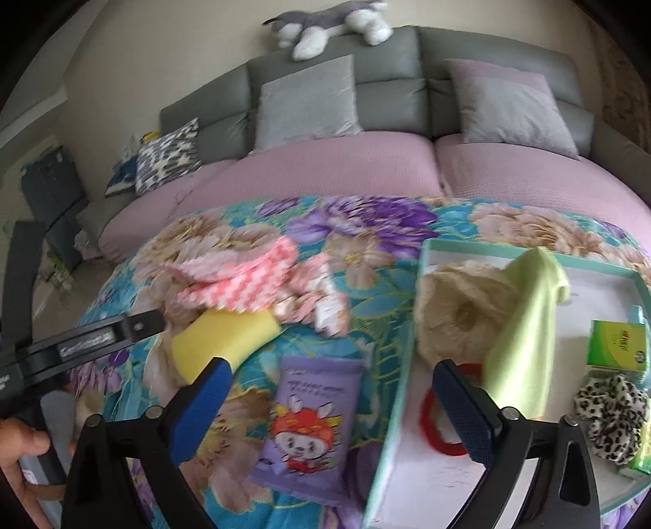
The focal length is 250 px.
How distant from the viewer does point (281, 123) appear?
2.346 ft

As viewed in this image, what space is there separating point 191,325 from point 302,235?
0.18 meters

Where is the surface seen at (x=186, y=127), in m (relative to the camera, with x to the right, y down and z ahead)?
(-0.743, -0.832, 0.948)

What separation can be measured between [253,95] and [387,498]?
1.39 m

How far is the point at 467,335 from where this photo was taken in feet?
0.49

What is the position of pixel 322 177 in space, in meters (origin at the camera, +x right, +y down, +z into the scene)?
(-0.014, -0.217, 0.461)

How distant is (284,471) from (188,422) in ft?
0.30

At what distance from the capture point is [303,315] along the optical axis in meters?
0.20

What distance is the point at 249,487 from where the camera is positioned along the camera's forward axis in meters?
0.12

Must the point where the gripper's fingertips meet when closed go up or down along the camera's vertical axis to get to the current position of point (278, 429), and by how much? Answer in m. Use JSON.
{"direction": "down", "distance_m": 0.054}

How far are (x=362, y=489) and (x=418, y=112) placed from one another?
3.229ft

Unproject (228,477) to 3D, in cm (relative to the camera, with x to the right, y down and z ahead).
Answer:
(-7.3, 13.7, 13.1)

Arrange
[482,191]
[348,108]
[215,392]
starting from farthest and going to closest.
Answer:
1. [348,108]
2. [482,191]
3. [215,392]

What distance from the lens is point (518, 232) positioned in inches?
9.39

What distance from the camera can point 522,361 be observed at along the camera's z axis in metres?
0.10

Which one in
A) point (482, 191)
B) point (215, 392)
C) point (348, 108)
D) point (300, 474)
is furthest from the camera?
point (348, 108)

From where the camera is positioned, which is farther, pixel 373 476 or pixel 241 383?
pixel 241 383

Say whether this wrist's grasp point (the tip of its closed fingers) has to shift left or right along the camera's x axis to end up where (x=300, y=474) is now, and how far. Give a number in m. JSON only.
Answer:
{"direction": "left", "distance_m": 0.019}

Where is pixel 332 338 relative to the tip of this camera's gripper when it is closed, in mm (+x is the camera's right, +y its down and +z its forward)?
(1, 5, 71)

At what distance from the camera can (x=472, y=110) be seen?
49.1 centimetres

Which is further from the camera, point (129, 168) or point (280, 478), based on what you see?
point (129, 168)

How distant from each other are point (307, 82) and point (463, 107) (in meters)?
0.54

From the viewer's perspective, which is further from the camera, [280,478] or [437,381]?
[280,478]

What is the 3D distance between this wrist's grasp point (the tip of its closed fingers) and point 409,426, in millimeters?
74

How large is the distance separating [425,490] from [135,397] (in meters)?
0.28

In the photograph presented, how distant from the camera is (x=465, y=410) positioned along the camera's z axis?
2.93 inches

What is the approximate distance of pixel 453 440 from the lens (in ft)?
0.40
